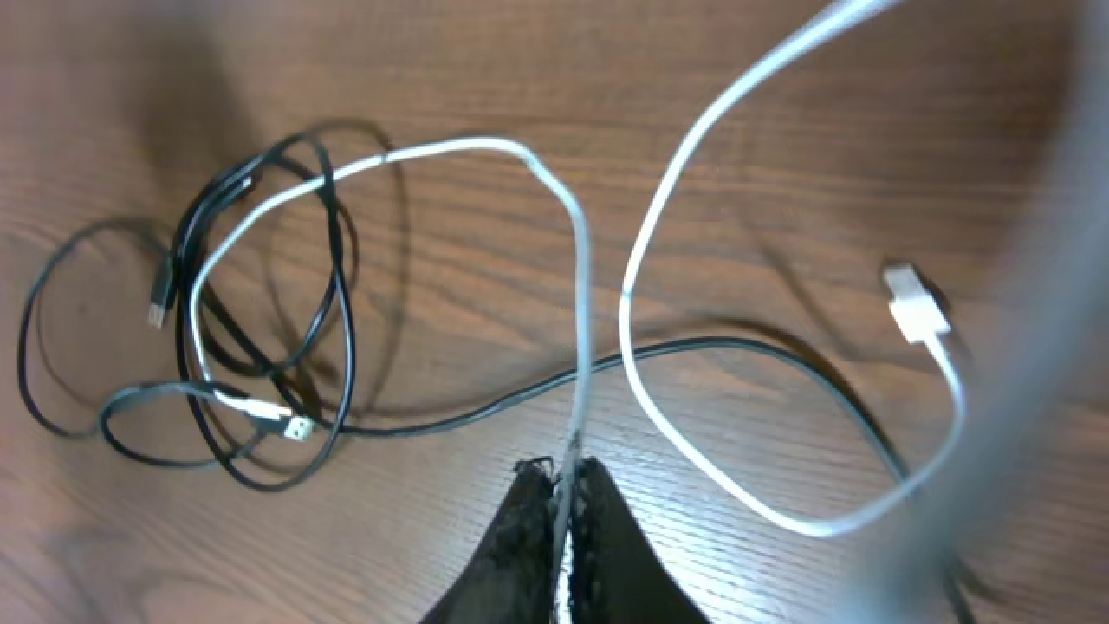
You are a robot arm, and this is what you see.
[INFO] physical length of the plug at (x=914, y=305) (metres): 0.028
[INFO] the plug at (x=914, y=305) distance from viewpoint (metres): 0.200
